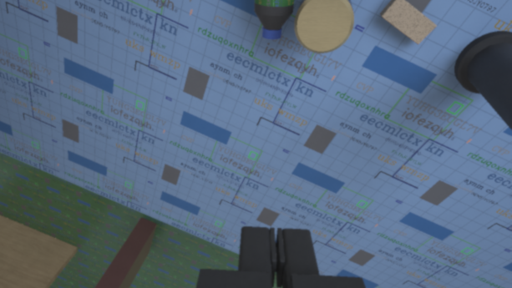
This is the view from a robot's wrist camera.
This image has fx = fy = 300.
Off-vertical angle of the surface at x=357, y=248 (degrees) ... 90 deg
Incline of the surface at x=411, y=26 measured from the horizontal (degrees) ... 0 deg
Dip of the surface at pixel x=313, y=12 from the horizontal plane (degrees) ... 0 deg
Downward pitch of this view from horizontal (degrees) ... 54 deg
